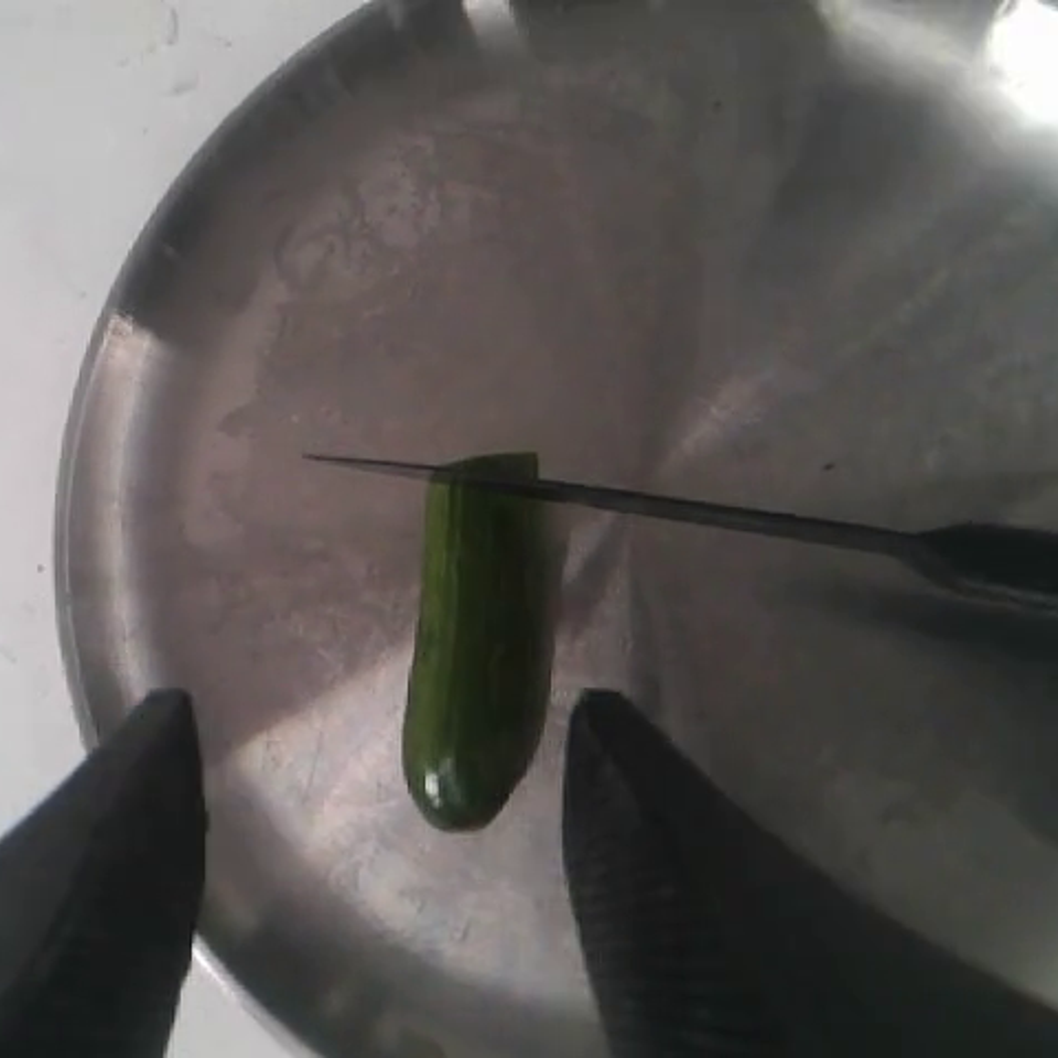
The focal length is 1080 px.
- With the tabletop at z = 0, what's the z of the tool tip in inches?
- ~4.7 inches.
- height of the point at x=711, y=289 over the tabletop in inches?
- ~0.0 inches.
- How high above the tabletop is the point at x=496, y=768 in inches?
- ~1.1 inches.
